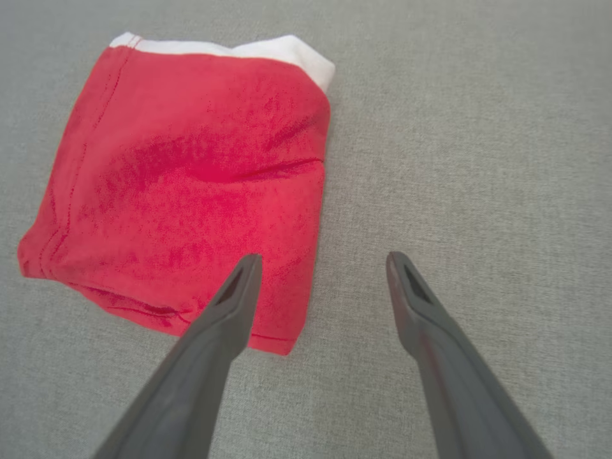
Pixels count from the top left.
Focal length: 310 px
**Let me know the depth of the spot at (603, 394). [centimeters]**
14.6 cm

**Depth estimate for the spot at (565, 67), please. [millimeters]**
229 mm

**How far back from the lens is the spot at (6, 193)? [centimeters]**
26.1 cm

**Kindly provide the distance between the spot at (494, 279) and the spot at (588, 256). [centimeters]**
6.1 cm

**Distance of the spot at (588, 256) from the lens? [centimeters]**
17.1 cm

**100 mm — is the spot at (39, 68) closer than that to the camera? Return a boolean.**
false

